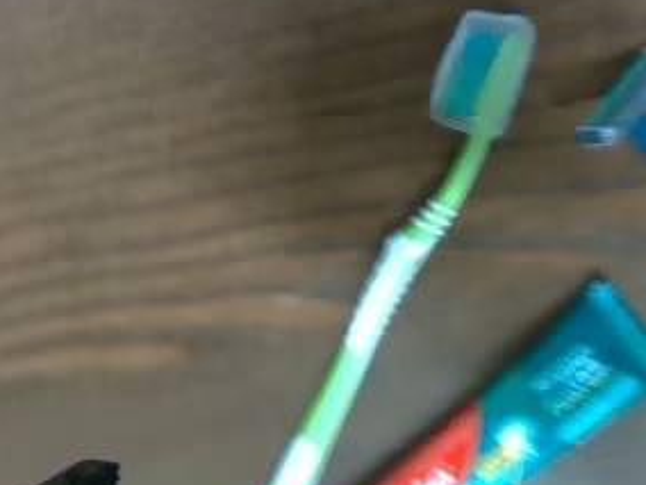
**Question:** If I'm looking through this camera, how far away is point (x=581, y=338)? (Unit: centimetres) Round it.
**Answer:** 21 centimetres

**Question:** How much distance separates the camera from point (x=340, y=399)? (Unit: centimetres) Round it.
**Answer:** 23 centimetres

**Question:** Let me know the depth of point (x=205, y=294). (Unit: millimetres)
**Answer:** 249 millimetres

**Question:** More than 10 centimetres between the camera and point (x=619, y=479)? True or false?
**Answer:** true

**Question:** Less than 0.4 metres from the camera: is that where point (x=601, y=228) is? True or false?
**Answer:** true

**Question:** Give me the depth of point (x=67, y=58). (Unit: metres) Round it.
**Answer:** 0.27 metres

